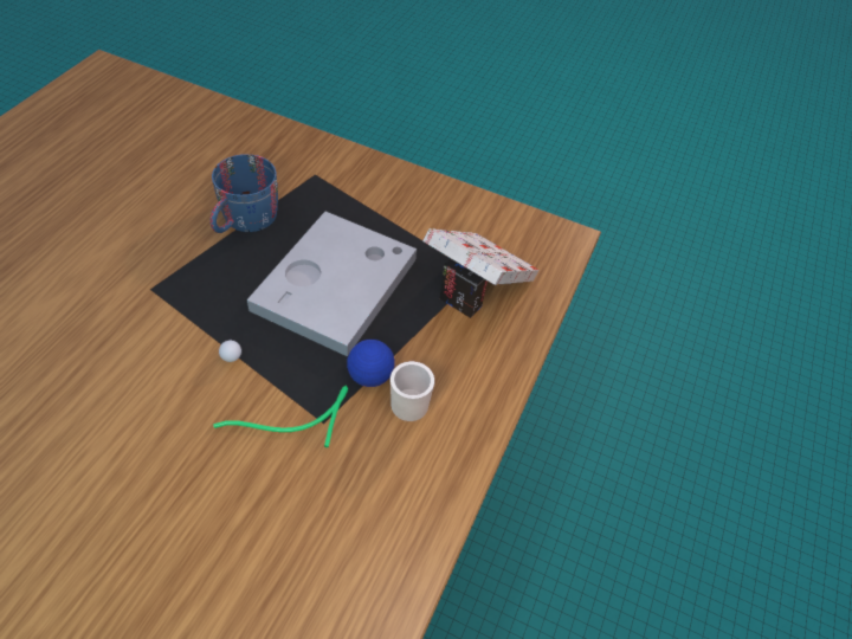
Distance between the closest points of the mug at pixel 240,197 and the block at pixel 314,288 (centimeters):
7
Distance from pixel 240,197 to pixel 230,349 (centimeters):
26
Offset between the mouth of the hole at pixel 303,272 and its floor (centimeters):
1
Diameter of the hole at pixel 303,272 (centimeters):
5
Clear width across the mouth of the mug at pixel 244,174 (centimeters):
10
